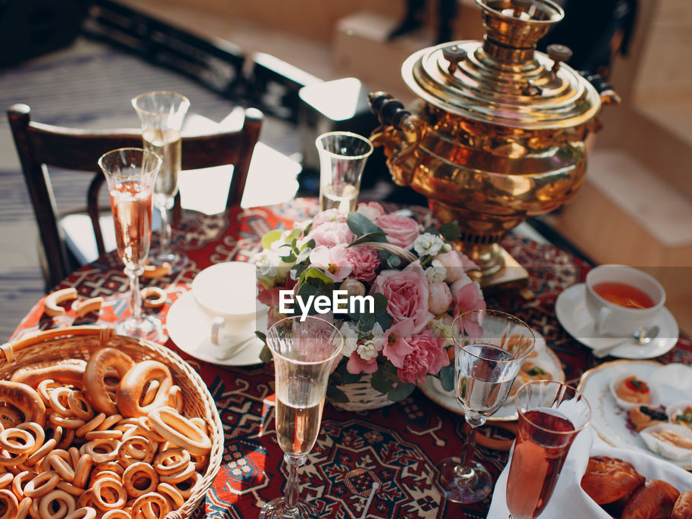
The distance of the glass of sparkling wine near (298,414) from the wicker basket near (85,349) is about 14.1 inches.
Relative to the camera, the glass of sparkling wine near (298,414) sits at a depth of 38.2 inches.
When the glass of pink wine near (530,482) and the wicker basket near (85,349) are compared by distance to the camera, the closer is the glass of pink wine.
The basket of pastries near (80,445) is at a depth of 43.2 inches.
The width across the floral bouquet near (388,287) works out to 10.2 inches.
